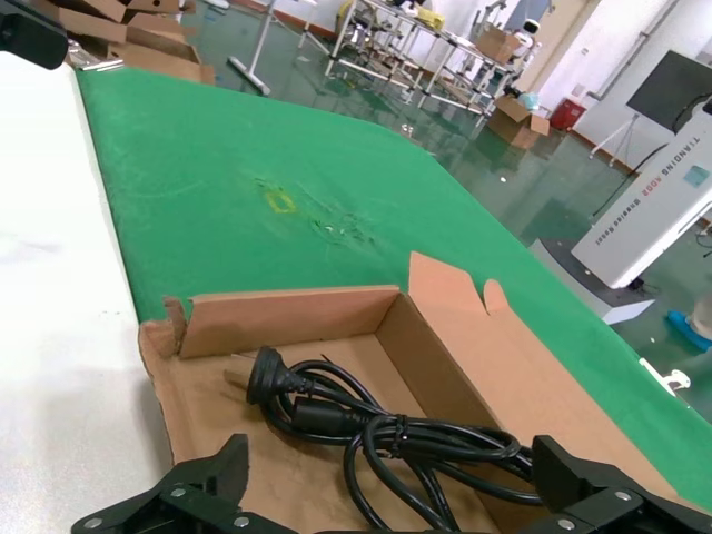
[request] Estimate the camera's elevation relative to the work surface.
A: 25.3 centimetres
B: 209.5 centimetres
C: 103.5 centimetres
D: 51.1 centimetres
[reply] A
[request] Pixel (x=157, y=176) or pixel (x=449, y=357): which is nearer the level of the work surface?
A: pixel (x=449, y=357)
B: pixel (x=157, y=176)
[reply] B
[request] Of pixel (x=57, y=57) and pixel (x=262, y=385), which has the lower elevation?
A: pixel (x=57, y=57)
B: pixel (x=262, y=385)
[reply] B
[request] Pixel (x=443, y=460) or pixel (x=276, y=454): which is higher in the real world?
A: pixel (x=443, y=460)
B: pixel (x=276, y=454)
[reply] A
